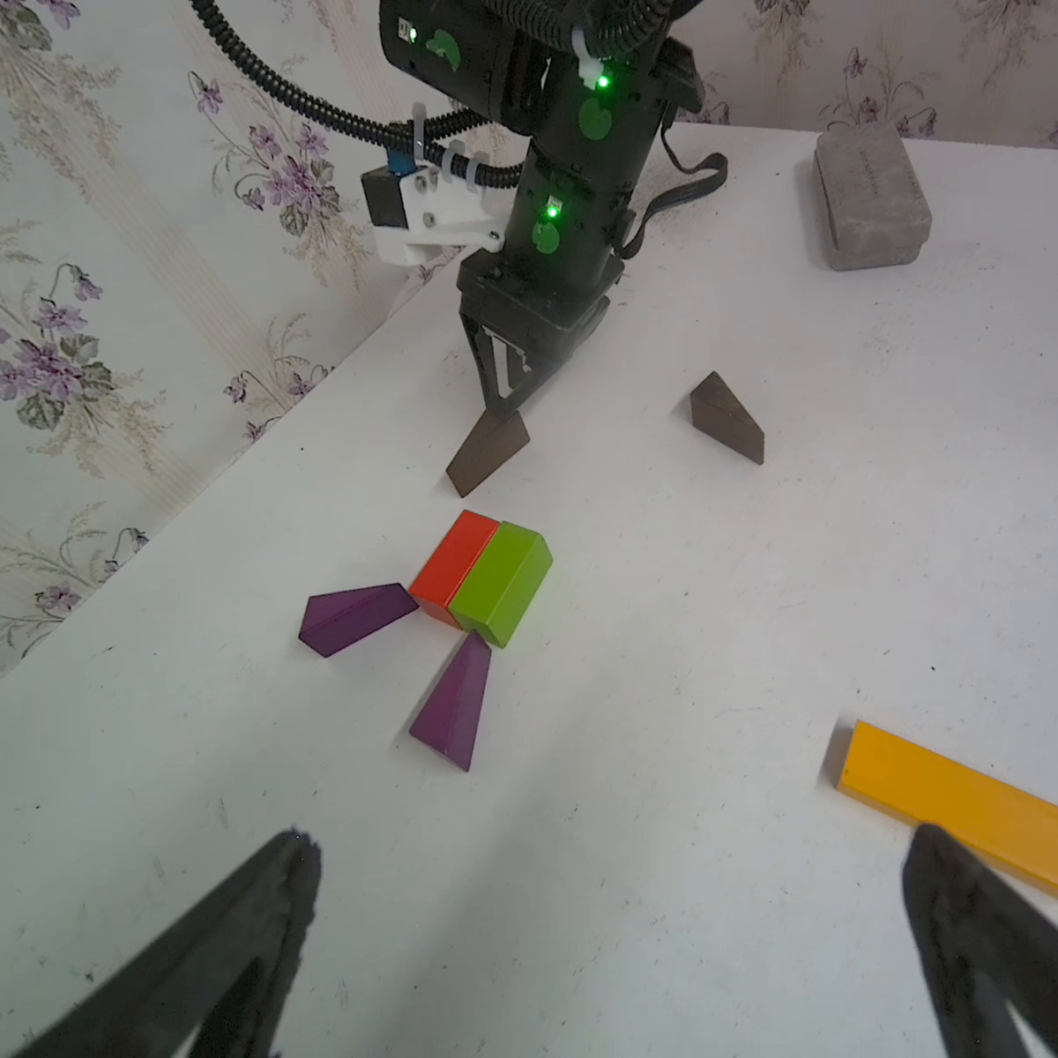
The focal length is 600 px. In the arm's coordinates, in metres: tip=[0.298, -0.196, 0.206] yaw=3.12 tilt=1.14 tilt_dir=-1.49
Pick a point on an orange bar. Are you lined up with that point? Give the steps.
Orange bar: pixel (966, 807)
Spot straight below the gripper: (715, 953)
Error right in the image ≈ 0.110 m
Error up in the image ≈ 0.044 m
Image right, in the arm's axes = (cos(yaw), sin(yaw)) = (cos(3.12), sin(3.12)) = (-1.000, 0.022)
Image up, in the arm's axes = (-sin(yaw), cos(yaw)) = (-0.022, -1.000)
Move = error right * image right + error up * image up = 0.110 * (-1.000, 0.022) + 0.044 * (-0.022, -1.000) = (-0.111, -0.042) m
Target = tip + move = (0.298, -0.196) + (-0.111, -0.042) = (0.187, -0.238) m
Length of the move = sqrt((-0.111)^2 + (-0.042)^2) = 0.119 m
Lined up (within 0.02 m)? 0.119 >= 0.02, so no
